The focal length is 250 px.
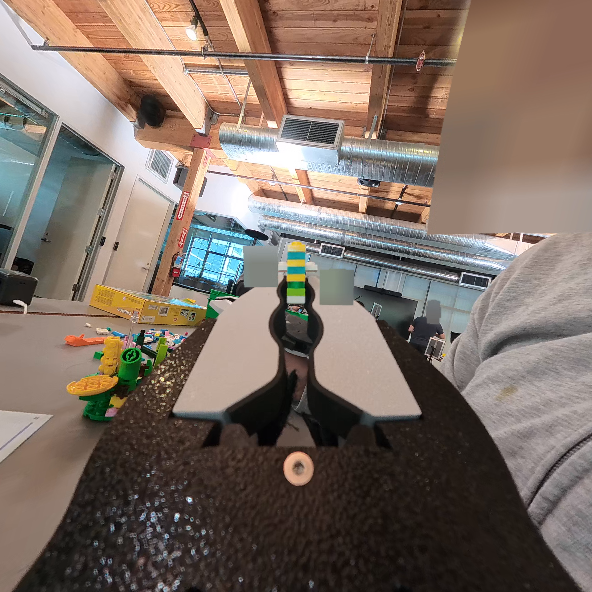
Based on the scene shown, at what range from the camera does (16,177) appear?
9.669ft

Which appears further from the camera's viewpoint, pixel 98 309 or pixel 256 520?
pixel 98 309

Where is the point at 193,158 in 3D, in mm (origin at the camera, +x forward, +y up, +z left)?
(3815, 2105, 1575)

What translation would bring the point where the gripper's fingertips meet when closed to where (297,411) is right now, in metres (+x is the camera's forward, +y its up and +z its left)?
(0.183, -0.161, -0.001)

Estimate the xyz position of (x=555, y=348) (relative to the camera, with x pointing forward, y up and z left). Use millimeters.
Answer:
(188, -40, -196)

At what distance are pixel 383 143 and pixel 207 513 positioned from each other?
318.2cm

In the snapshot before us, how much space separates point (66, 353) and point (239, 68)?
383.3cm

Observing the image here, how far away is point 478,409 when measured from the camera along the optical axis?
21.0 centimetres

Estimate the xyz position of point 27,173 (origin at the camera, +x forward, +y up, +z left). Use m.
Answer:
(3.035, 1.501, 3.279)

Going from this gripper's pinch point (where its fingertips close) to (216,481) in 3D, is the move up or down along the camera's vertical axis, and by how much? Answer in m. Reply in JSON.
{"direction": "down", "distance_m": 0.045}

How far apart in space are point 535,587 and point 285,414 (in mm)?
243

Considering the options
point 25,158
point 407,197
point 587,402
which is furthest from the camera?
point 407,197

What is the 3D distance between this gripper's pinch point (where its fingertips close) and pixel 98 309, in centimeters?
74.2

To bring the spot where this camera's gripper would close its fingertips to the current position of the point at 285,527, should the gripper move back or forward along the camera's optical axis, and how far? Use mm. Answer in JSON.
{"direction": "back", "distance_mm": 102}

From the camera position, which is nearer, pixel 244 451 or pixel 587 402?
pixel 244 451

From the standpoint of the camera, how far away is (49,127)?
120.44 inches

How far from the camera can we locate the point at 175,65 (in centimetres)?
298.9

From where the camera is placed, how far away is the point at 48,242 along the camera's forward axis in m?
4.026

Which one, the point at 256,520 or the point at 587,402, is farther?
the point at 587,402

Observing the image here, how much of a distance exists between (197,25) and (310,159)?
1.645 metres

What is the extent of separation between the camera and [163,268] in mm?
3682

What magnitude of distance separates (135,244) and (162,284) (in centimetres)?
160.6

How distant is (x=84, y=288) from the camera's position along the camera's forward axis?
391.2 cm

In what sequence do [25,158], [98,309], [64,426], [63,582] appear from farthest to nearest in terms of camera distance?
1. [25,158]
2. [98,309]
3. [64,426]
4. [63,582]

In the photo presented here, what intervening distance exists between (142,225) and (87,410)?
5391 mm

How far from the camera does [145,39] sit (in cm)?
258.8

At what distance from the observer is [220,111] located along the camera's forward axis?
3.728 metres
